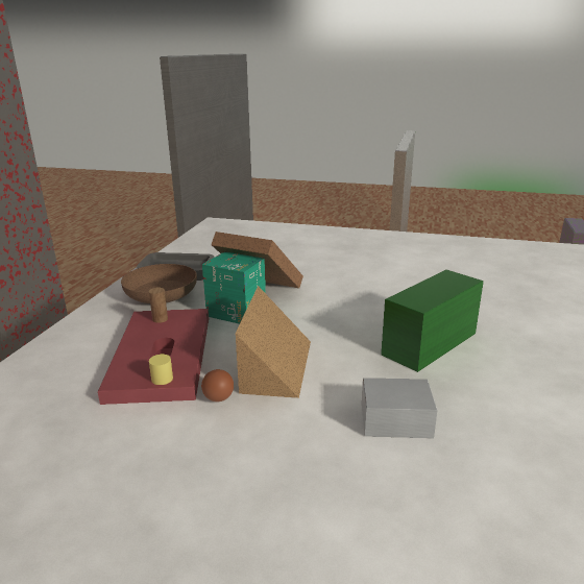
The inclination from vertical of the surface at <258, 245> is 42 degrees.
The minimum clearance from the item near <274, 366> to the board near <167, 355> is 3.8 centimetres.
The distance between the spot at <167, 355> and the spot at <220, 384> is 5.9 centimetres.
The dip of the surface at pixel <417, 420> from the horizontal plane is 90 degrees.
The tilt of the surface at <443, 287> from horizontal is 0 degrees.
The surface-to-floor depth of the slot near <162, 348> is 1.2 centimetres.
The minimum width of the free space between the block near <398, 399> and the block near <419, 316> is 5.2 centimetres.
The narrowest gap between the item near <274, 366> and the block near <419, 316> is 7.3 centimetres.
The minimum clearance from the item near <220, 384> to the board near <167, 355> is 0.6 centimetres.
